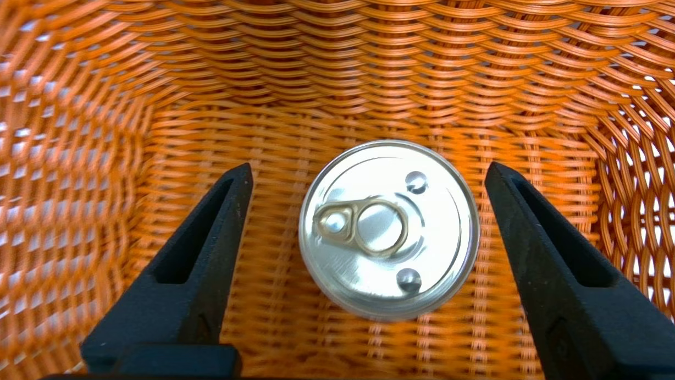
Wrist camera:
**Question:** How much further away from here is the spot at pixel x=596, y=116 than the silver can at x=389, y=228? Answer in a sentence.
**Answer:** Behind the silver can at x=389, y=228, at a greater camera distance, sits the spot at pixel x=596, y=116, by 2.6 cm.

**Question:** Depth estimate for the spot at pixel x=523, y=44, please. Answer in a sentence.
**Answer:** From the viewpoint of this photo, the spot at pixel x=523, y=44 is 13.5 cm away.

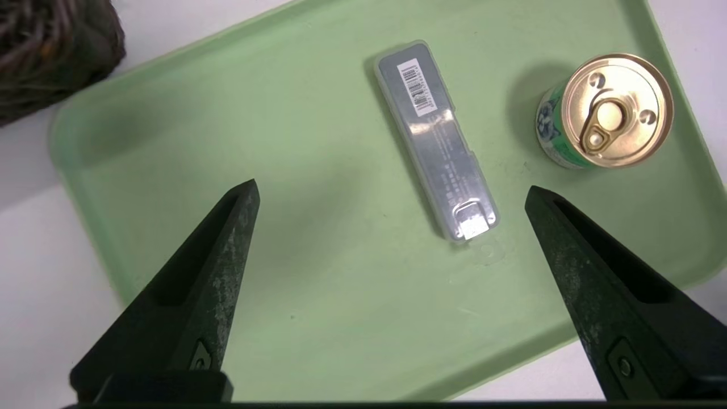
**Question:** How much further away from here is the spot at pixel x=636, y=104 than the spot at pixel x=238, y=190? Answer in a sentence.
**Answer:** Behind the spot at pixel x=238, y=190, at a greater camera distance, sits the spot at pixel x=636, y=104, by 9.6 cm.

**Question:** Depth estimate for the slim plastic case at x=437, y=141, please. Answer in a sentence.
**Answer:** From the viewpoint of this photo, the slim plastic case at x=437, y=141 is 22.5 cm away.

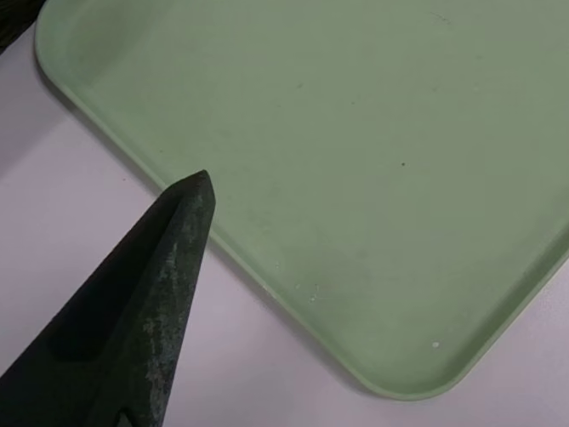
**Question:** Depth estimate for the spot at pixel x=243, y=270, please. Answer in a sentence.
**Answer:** From the viewpoint of this photo, the spot at pixel x=243, y=270 is 26.9 cm away.

